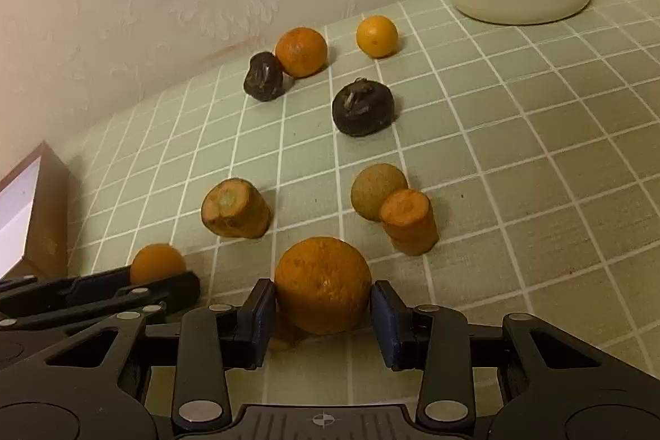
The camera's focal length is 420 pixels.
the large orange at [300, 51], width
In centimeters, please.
Close to 4.0 centimeters.

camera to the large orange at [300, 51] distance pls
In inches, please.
Roughly 12.6 inches.

